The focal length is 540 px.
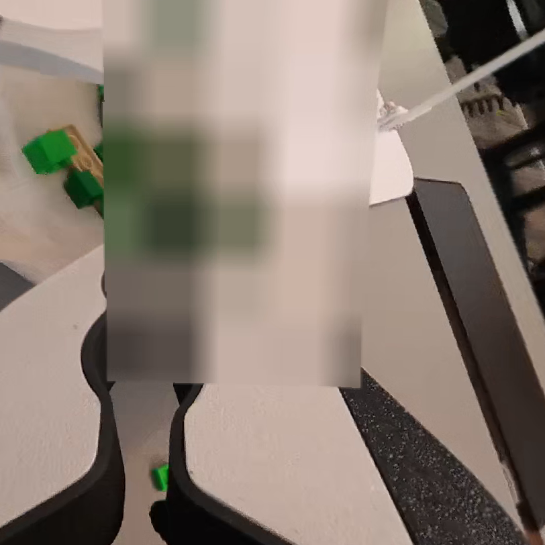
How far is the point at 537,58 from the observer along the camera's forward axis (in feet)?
6.367

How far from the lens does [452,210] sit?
47.7cm

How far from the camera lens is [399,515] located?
7.1 centimetres

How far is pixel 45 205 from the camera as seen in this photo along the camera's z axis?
0.552ft

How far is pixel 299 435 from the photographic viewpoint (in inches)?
3.14
